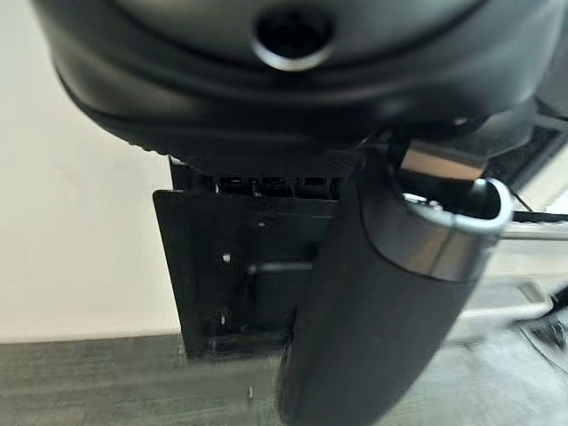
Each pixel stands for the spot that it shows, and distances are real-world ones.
distance the spot at (267,412) and the spot at (361,169)
Reply in plain English.
Answer:
Around 26.5 inches, point to point.
Depth estimate for the spot at (267,412), please. Reply in plain English.
Answer:
Depth: 23.0 inches.
From the camera's point of view, is the spot at (361,169) more than 1.5 inches away? Reply YES or NO.
Answer:
YES
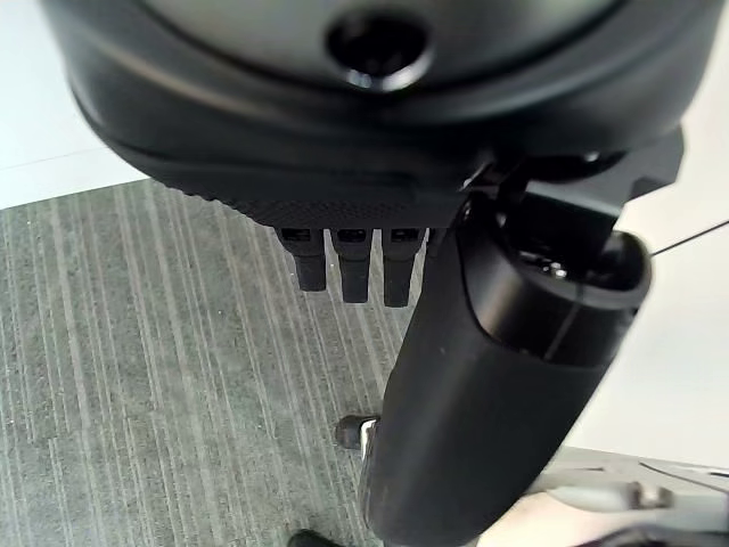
distance the spot at (628,229) and the spot at (103,323)
Reply in plain English.
Answer:
Around 29.4 inches, point to point.
Depth estimate for the spot at (485,372), please. Reply in plain English.
Answer:
Depth: 2.4 inches.
From the camera's point of view, is the spot at (288,301) more than 10 inches away? Reply YES or NO.
Answer:
YES
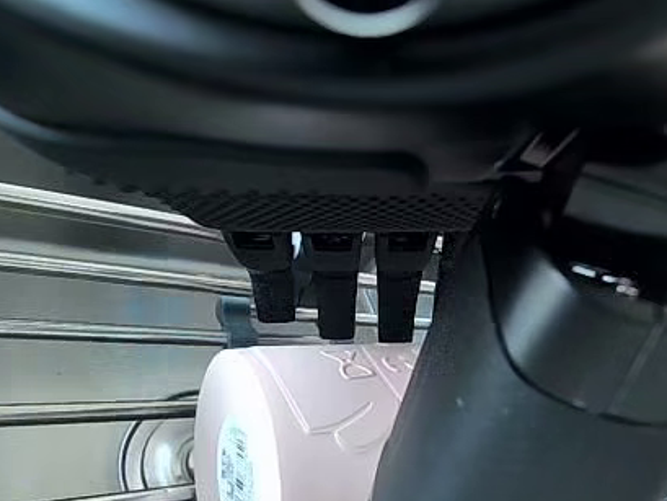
distance the spot at (555,291) and the spot at (428,474)
Reply in plain English.
Answer:
Around 1.4 inches, point to point.
Depth estimate for the spot at (428,474), please. Reply in plain English.
Answer:
Depth: 2.8 inches.
From the camera's point of view, is the spot at (543,87) more than 1 inch away? Reply YES or NO.
Answer:
YES
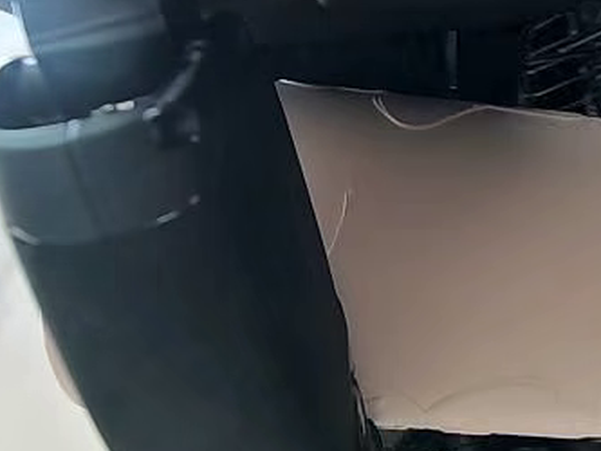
distance the spot at (558,406) and the spot at (175,331)
Reply in plain English.
Answer:
Around 2.7 inches, point to point.
Depth estimate for the spot at (567,130), please. Reply in plain English.
Answer:
Depth: 3.7 inches.
From the camera's point of view, is the spot at (291,428) more than 2 inches away? Reply YES or NO.
Answer:
YES
